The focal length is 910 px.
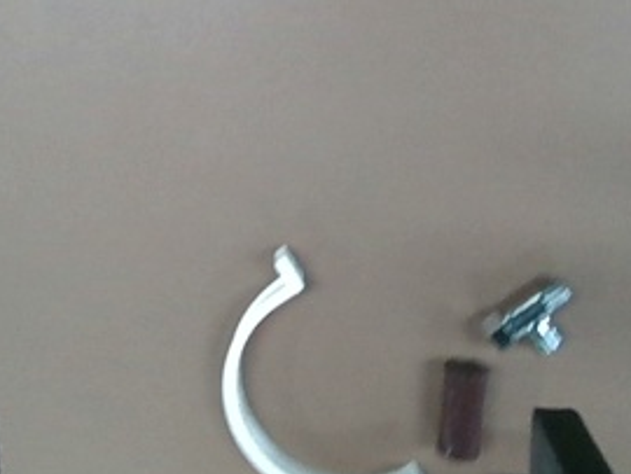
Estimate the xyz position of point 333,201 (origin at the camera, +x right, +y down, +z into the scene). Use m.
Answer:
(0.012, -0.024, 0.607)

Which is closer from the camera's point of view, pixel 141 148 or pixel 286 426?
pixel 141 148

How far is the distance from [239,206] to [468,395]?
19.5 centimetres

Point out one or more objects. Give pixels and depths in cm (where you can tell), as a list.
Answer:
- white half ring [241,421]
- brown block [459,407]: 60.9 cm

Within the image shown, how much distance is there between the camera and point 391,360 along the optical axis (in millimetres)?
630

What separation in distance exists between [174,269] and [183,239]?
0.02 metres

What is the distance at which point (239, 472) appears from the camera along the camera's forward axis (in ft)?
2.15

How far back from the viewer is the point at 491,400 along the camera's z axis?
63.3 centimetres

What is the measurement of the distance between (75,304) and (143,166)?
0.11m

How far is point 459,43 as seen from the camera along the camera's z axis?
1.894 ft

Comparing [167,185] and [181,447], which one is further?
[181,447]

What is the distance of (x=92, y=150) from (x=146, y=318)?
0.12 meters

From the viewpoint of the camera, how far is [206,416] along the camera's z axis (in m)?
0.65

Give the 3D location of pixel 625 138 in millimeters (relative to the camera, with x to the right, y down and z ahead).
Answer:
(202, -64, 586)

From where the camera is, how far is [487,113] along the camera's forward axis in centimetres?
58.7

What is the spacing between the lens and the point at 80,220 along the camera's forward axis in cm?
61.9

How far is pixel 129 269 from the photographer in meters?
0.62
